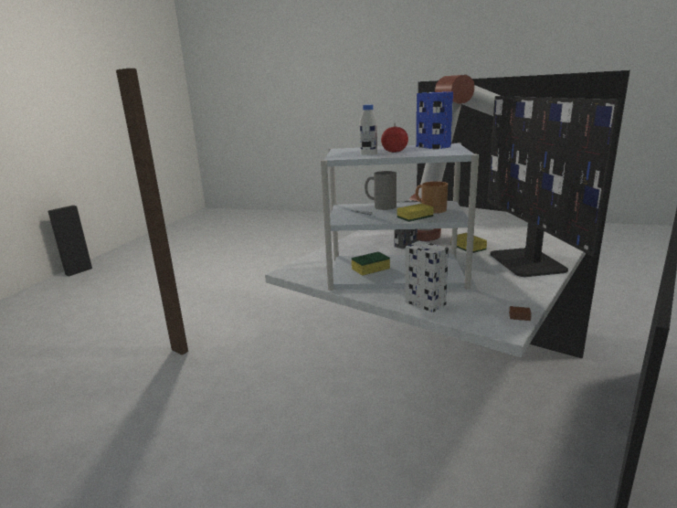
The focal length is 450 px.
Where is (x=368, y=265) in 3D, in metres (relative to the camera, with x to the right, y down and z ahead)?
(0.094, 0.036, 1.411)

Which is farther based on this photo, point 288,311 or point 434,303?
point 288,311

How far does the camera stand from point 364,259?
143.1 cm

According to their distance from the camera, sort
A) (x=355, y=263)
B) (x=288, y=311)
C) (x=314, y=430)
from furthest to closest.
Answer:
(x=288, y=311)
(x=314, y=430)
(x=355, y=263)

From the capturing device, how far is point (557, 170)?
1.281 metres

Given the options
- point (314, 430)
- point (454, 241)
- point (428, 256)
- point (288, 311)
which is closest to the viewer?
point (428, 256)

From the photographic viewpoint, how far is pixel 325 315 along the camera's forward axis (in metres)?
2.571

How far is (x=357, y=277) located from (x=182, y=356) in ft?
4.112

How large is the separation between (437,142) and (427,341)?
1.228 metres

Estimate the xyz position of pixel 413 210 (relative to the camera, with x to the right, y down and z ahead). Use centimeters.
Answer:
(21.4, -12.4, 129.6)

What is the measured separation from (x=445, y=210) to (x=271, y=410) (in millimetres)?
1070

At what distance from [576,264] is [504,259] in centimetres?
23.3

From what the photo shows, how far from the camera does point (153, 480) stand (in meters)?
1.523

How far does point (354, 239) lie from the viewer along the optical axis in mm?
1801

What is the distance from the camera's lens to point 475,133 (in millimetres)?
2050

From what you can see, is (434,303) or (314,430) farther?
(314,430)

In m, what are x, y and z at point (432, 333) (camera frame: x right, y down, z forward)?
(0.485, 0.407, 2.344)

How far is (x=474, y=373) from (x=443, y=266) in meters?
1.011

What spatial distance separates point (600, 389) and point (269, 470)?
53.50 inches

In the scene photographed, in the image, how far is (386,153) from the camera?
131.1 centimetres

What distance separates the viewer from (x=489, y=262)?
59.61 inches

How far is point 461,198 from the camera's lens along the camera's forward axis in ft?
7.162
